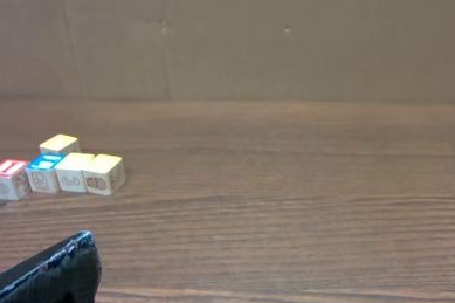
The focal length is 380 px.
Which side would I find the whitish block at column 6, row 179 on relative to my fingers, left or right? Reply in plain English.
Looks like left.
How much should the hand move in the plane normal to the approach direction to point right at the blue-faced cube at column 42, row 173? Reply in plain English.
Move 25.2 cm to the left and 15.1 cm down.
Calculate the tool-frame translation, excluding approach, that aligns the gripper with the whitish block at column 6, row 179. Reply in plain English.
In the gripper's own frame, pointing the fingers straight at the whitish block at column 6, row 179 calls for a shift of 28.2 cm to the left and 15.0 cm down.
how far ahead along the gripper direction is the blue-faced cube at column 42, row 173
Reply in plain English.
That'd be 26.2 cm.
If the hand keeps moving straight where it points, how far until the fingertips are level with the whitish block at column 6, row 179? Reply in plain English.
24.9 cm forward.
